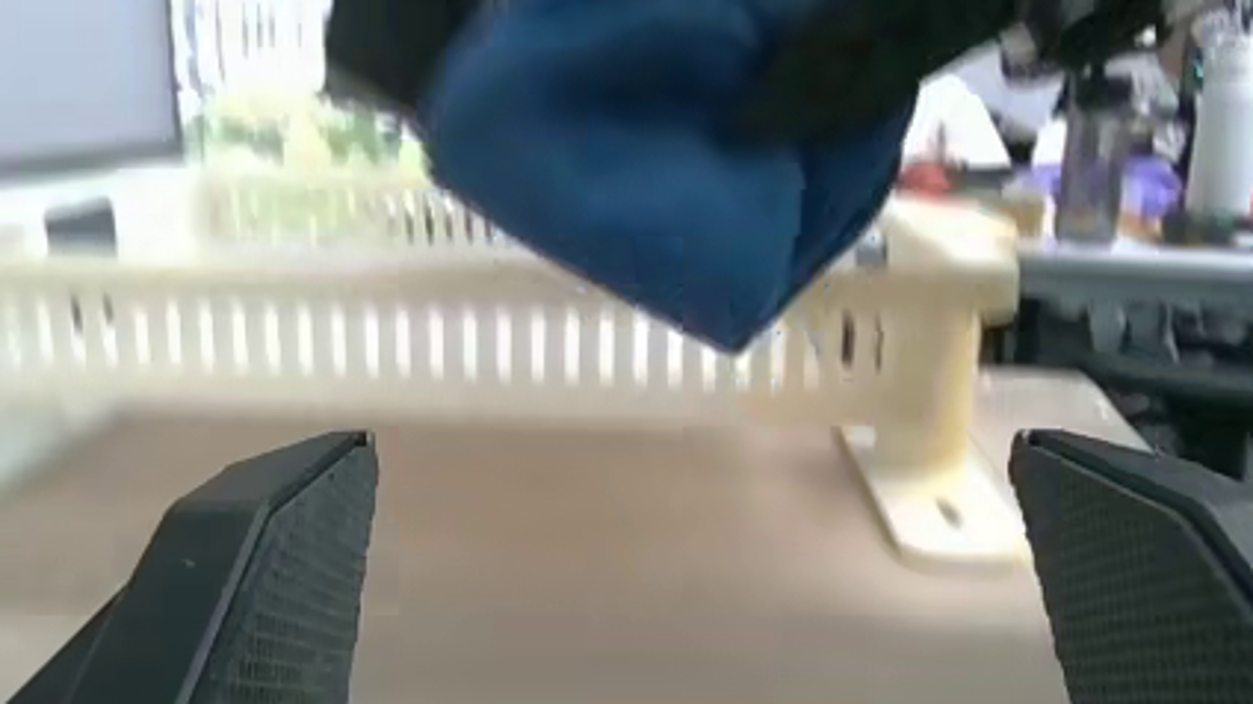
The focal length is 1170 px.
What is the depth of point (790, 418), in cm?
33.5
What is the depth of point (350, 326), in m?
0.32
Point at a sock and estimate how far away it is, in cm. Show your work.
Location: (636, 116)
Edge pixels: (474, 17), (864, 228)
Size in the image = √((864 − 474)² + (228 − 17)²) = 443 px
Real size ≈ 10.4 cm
Distance = focal length × real size ÷ size in the image = 1170 × 10.4 ÷ 443 = 27.5 cm
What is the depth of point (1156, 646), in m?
0.08
